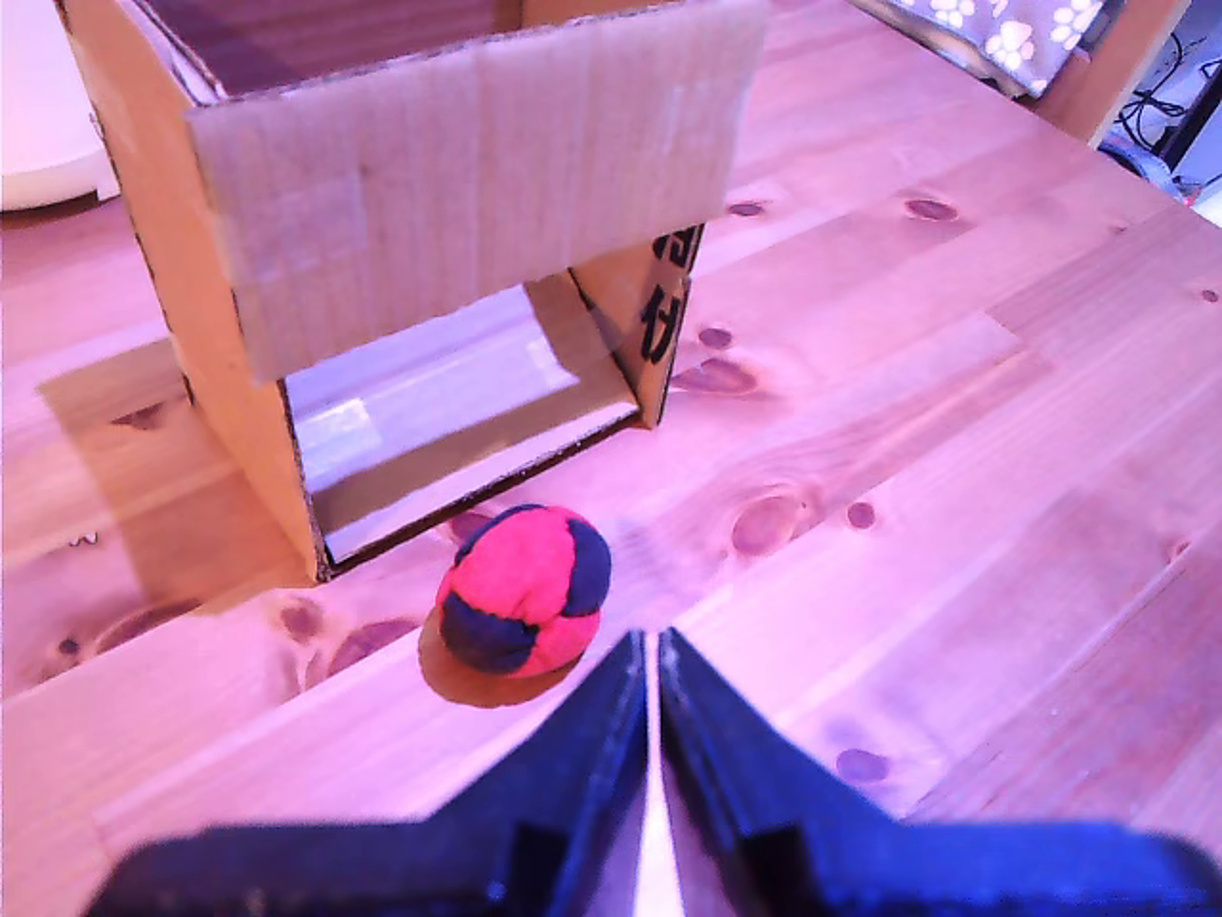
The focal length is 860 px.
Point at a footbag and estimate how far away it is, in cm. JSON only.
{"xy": [526, 587], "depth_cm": 25.8}
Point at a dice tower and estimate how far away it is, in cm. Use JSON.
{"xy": [478, 172], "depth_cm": 21.2}
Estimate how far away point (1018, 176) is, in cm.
51.3
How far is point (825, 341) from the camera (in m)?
0.404
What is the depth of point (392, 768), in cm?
26.1
